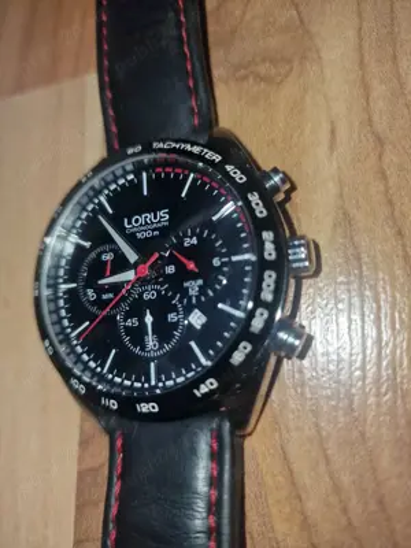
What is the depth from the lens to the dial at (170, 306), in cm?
5.5
